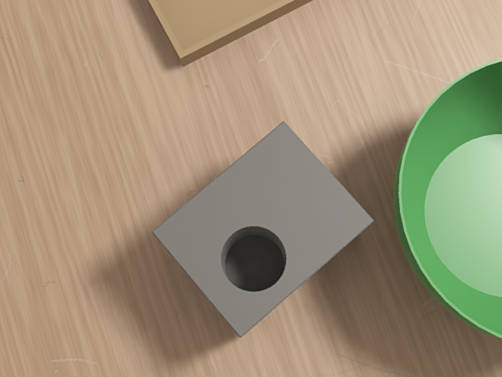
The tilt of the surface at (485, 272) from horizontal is 0°.
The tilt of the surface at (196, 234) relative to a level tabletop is 0°.
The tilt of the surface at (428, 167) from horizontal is 43°.
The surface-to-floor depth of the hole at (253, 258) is 3 cm.
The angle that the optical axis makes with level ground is 79°.
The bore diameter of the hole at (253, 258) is 3 cm.
